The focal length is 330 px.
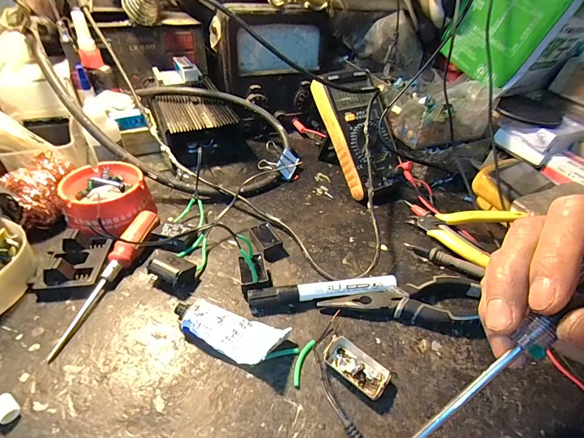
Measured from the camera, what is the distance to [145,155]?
18.76 inches

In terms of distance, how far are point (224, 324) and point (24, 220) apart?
23.8cm

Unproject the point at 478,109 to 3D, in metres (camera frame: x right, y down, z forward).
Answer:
(0.247, -0.144, 0.427)

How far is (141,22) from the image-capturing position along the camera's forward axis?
49.7 centimetres

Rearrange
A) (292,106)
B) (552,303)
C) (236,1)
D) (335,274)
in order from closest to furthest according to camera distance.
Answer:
(552,303) < (335,274) < (236,1) < (292,106)

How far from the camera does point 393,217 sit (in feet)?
1.334

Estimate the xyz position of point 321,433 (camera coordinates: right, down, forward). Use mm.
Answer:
(21, 146, 223)

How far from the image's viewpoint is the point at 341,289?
0.300m

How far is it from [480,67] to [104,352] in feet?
1.788

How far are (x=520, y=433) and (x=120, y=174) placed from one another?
0.440 metres

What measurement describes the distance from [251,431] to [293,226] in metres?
0.212

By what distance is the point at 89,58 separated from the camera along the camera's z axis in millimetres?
468

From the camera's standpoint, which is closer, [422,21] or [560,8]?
[560,8]

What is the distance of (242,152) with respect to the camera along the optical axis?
51.4cm

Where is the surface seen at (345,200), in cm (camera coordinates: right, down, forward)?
(7.2, -2.5, 43.1)

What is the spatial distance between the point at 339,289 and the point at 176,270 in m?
0.148

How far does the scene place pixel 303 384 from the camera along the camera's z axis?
24.8 cm

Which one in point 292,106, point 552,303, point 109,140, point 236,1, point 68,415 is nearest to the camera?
point 552,303

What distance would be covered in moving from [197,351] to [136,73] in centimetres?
48.5

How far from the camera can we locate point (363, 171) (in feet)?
1.355

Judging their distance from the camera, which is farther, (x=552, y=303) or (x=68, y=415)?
(x=68, y=415)

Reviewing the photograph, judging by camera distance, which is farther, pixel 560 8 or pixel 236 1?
pixel 236 1

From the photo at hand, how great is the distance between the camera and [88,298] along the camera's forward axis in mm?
295
